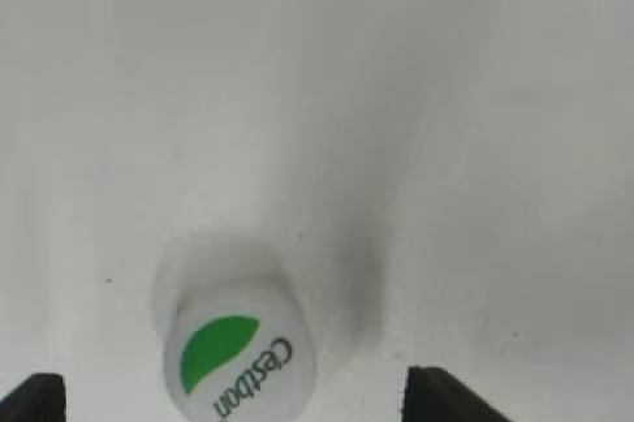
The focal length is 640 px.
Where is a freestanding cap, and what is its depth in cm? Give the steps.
Position in the image: (238, 367)
Edge pixels: (164, 376), (311, 342)
Size in pixels = sqrt((311 - 164)**2 + (376 - 342)**2) = 151 px
Physical size ~ 3.0 cm
Depth = focal length * physical size / size in pixels = 640 * 3.0 / 151 = 12.7 cm
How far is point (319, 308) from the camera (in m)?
0.129
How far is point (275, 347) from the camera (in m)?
0.120
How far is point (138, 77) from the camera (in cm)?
12.0
